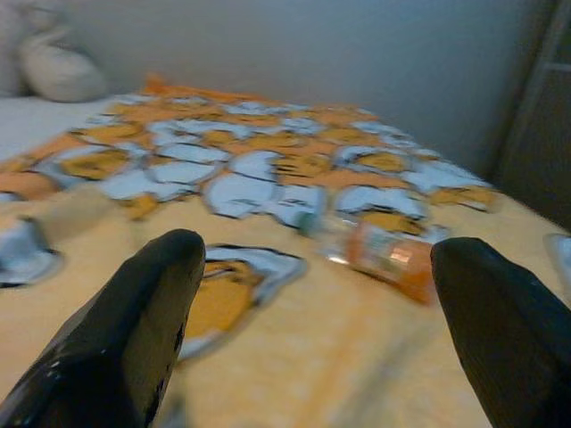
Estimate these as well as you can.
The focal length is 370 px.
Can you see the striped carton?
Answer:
no
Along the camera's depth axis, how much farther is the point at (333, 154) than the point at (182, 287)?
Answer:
26.3 inches
